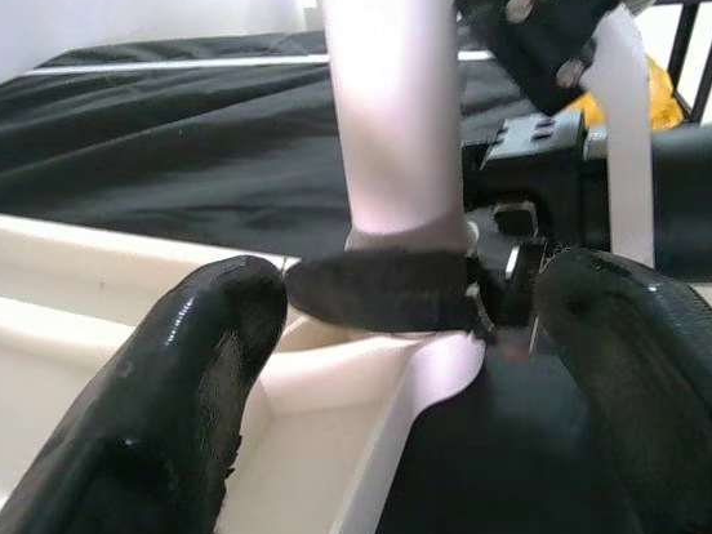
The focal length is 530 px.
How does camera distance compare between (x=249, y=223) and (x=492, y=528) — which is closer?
(x=492, y=528)

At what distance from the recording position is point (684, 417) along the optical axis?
2.42 inches

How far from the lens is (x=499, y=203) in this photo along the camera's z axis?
152 millimetres

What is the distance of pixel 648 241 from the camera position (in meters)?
0.13

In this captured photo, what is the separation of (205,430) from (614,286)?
0.06 meters

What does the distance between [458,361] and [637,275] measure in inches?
5.40

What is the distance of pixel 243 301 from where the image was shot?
8.3 cm

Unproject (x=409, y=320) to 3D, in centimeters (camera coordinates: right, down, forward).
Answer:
(1.4, 1.4, 14.0)

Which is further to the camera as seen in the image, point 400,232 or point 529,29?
point 400,232

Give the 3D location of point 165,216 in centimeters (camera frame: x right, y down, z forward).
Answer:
(-14.3, -3.8, 39.4)

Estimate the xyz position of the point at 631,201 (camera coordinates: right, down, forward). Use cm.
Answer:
(6.9, -1.6, 12.8)

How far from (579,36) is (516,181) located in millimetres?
43

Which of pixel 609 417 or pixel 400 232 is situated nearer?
pixel 609 417

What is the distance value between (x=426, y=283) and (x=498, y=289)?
0.02 meters

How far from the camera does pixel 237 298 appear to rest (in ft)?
0.27

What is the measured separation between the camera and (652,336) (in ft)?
0.22

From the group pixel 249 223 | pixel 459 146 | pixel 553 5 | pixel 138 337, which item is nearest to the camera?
pixel 138 337

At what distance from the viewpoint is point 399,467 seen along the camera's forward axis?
19.6 cm

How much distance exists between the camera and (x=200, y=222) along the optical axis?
380mm

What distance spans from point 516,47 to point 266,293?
3.27 inches

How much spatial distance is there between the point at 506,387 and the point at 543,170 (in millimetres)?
110

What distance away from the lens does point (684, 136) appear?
0.13m

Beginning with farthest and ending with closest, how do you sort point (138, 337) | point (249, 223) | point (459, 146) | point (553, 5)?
point (249, 223)
point (459, 146)
point (553, 5)
point (138, 337)
